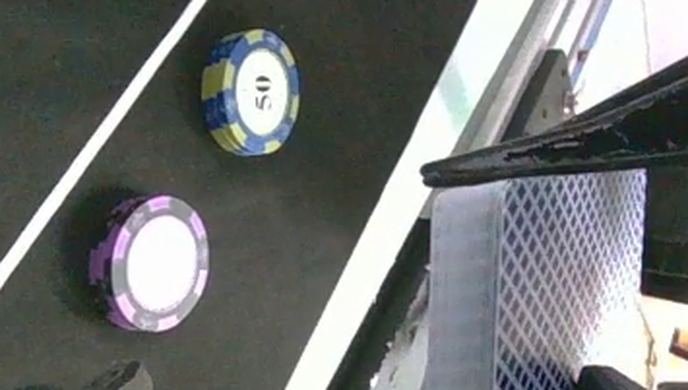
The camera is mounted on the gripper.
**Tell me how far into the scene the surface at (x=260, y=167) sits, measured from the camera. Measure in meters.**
About 0.296 m.

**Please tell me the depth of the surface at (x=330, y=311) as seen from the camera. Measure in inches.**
Maybe 13.5 in.

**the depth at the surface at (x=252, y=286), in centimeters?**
29.8 cm, roughly.

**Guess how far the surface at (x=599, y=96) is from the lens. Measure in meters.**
I'd estimate 0.633 m.

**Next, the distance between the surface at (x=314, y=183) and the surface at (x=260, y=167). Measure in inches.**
roughly 1.4 in

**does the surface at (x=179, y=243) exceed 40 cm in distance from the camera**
no

